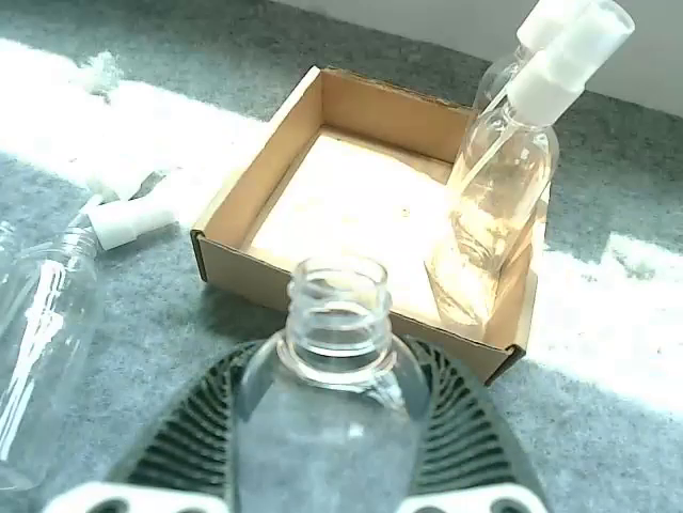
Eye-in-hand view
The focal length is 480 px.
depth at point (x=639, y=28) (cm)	34.9
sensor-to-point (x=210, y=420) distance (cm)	9.2
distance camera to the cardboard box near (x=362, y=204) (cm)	28.9
